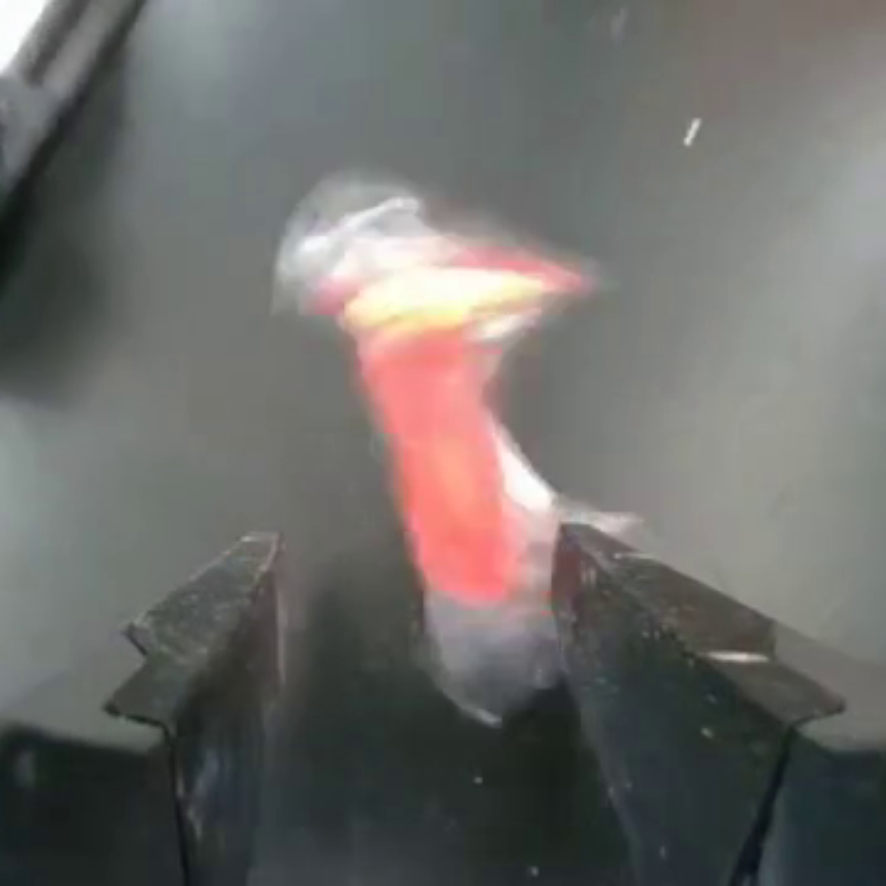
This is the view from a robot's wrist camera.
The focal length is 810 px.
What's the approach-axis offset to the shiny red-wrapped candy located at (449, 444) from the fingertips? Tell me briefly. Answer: About 2.5 cm, forward only.
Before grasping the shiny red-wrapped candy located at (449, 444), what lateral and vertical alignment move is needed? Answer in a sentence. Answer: Shift 0.7 cm right and 1.0 cm up.
